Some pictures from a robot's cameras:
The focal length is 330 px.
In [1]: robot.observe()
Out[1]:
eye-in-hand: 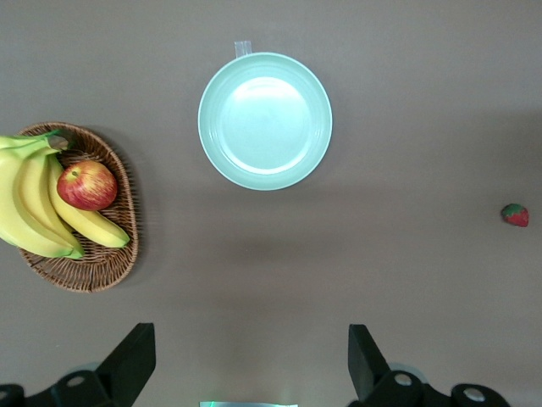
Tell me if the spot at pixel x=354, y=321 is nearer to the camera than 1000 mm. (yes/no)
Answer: yes
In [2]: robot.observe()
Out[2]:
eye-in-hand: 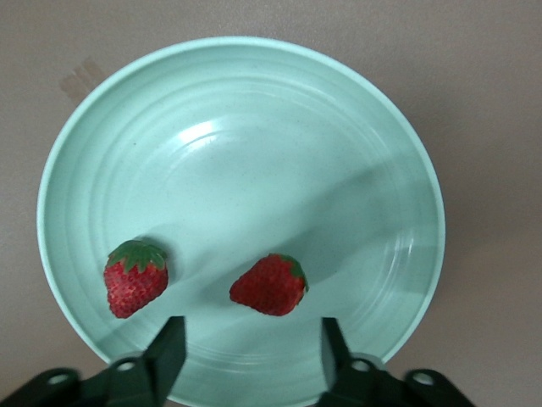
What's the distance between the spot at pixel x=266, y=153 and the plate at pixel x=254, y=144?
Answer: roughly 7 mm
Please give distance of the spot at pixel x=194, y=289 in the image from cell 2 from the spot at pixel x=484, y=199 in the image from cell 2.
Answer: Approximately 169 mm.
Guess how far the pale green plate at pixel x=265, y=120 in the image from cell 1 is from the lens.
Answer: Close to 499 mm.
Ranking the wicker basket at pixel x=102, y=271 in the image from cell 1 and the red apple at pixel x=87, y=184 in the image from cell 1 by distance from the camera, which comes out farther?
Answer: The wicker basket, I'd say.
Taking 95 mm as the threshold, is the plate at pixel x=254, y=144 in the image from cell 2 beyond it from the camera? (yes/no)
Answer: yes
